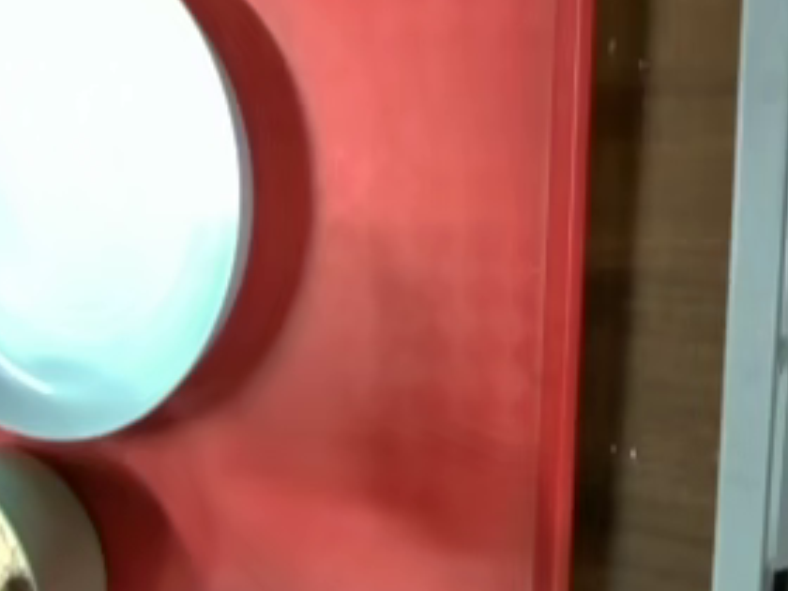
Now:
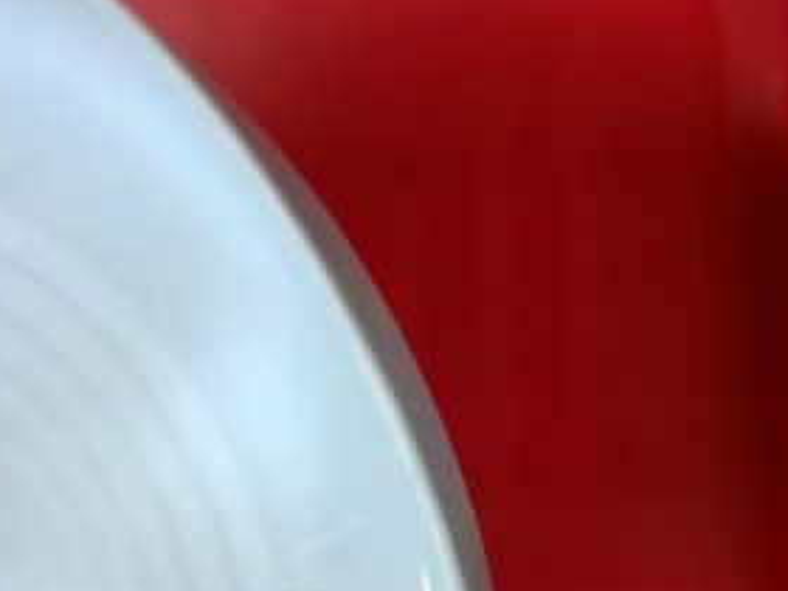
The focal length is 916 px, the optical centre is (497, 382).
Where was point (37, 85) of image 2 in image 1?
out of view
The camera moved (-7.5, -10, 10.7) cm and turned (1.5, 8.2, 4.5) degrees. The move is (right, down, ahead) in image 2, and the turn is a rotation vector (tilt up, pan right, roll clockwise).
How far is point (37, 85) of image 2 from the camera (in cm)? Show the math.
Match in image 1: out of view, so can't triangulate
Estimated depth ≈ 11.9 cm
